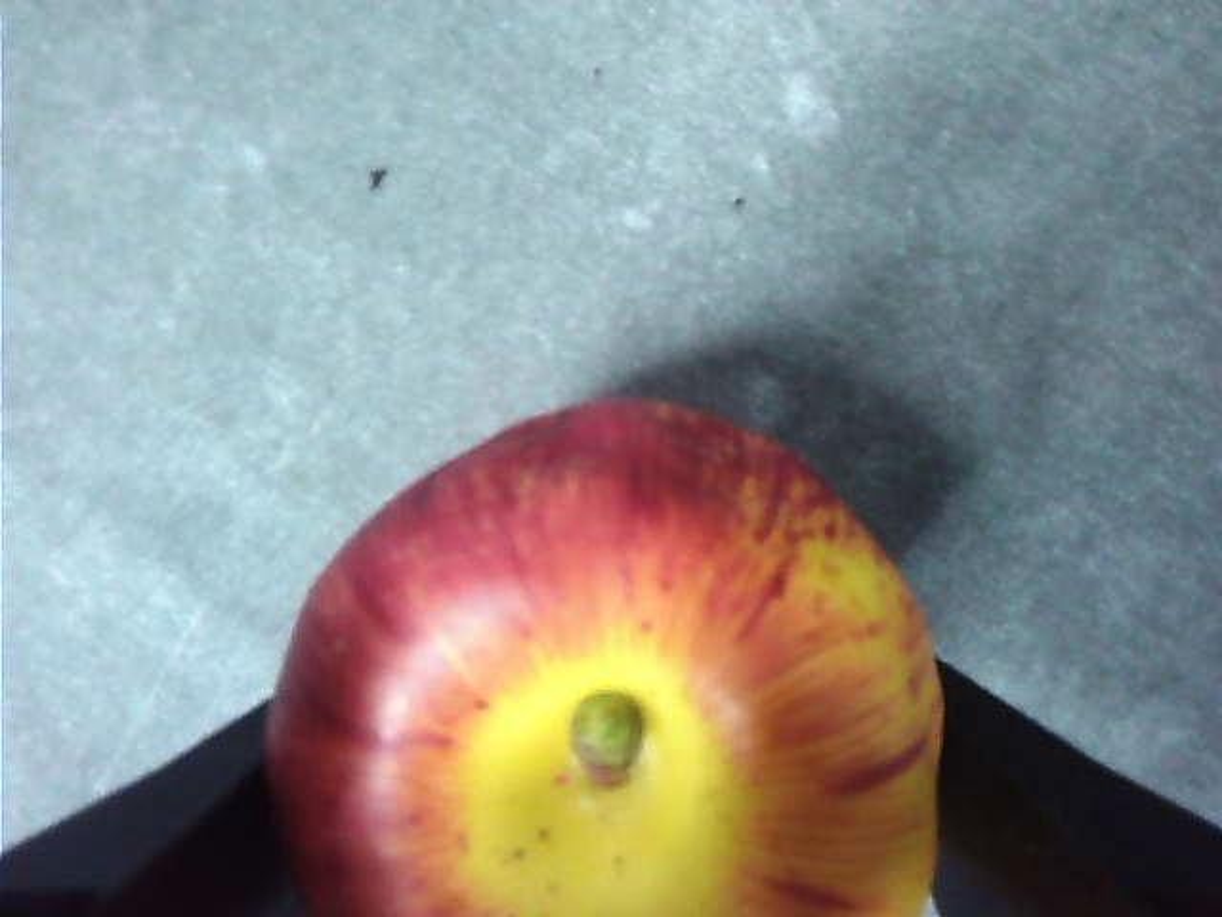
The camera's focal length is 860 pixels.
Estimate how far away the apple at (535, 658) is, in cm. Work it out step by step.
Actual span ≈ 6.1 cm
Edges: (287, 658), (932, 658)
Span in pixels = 932 - 287 = 645 px
Depth = focal length · actual span / span in pixels = 860 · 6.1 / 645 = 8.1 cm
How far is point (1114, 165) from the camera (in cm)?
12.3
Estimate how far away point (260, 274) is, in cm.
14.0
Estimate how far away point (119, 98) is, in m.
0.141
